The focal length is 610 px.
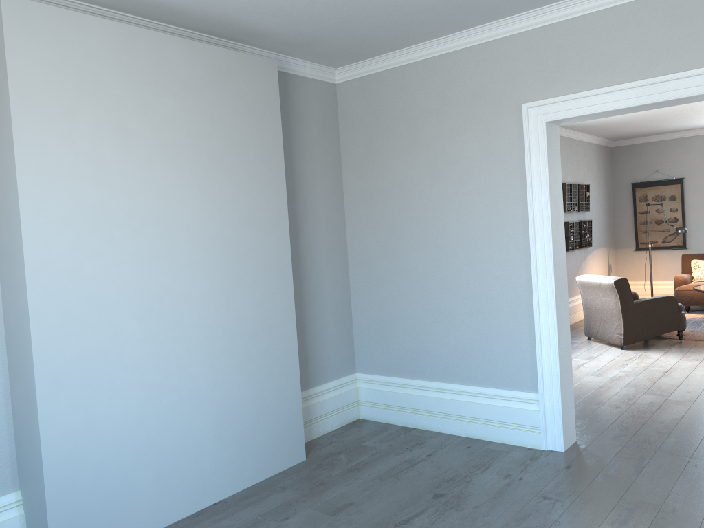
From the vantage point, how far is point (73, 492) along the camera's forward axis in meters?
2.82

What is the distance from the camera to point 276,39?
3.91m

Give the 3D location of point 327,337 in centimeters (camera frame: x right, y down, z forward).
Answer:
(-19, 59, 464)

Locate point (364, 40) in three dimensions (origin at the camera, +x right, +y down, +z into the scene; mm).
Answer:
(84, -1459, 4045)

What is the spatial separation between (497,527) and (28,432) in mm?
2240

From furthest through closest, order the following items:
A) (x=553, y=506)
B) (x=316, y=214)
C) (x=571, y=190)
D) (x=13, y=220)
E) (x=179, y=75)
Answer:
(x=571, y=190)
(x=316, y=214)
(x=179, y=75)
(x=553, y=506)
(x=13, y=220)

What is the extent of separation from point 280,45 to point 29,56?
5.58 ft

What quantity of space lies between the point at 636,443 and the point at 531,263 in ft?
4.37

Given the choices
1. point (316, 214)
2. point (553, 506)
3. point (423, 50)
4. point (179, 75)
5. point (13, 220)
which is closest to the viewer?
point (13, 220)

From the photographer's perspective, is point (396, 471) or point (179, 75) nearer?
point (179, 75)

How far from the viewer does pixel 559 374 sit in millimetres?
3825

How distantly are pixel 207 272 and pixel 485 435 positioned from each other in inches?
85.7

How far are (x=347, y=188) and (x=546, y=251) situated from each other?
167cm

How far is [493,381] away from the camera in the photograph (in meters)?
4.13

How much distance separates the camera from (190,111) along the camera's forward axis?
3.38m

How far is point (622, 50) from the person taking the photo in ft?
11.4

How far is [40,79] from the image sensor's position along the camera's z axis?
2756 millimetres

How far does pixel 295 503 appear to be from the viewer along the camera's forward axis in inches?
132

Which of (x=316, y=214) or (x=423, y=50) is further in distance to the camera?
(x=316, y=214)

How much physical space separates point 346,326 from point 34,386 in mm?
2513

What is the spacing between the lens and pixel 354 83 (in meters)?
4.68

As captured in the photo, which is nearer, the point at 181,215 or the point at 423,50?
the point at 181,215

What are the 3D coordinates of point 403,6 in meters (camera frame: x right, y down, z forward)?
(0.30, -1.45, 3.49)
